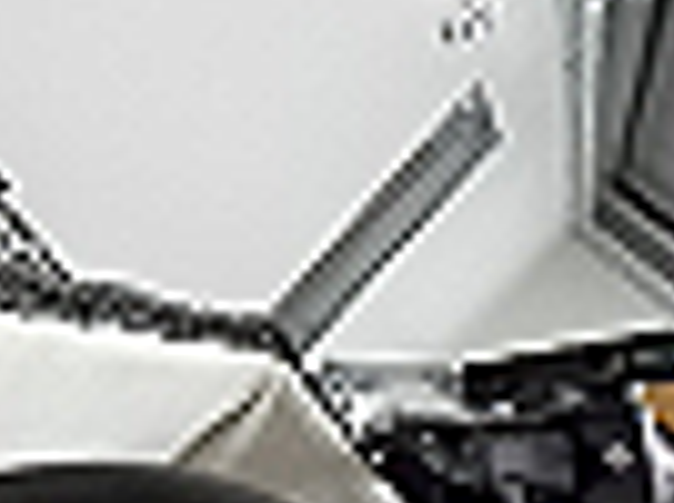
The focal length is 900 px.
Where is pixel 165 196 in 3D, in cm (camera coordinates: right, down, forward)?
(-22.4, -7.2, 116.0)

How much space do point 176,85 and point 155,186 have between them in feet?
0.54

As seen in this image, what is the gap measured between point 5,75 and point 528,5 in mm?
1139

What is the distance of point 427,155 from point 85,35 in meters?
1.12

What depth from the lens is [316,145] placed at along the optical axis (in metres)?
1.42

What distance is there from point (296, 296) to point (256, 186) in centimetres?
53.7

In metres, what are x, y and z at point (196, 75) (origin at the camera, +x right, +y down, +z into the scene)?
(-0.164, -0.203, 1.031)

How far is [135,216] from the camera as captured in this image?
44.46 inches

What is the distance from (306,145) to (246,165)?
0.473ft

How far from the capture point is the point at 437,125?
5.842 feet

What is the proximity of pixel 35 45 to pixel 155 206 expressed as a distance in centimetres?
39.2

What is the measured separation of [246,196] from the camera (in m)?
1.35

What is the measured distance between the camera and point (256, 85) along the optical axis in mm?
1150

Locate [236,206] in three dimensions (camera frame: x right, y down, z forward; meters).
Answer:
(-0.152, -0.068, 1.343)

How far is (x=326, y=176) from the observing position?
1.53 m

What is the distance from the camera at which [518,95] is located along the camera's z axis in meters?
2.03

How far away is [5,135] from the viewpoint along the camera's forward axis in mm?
836

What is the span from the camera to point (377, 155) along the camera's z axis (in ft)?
5.44
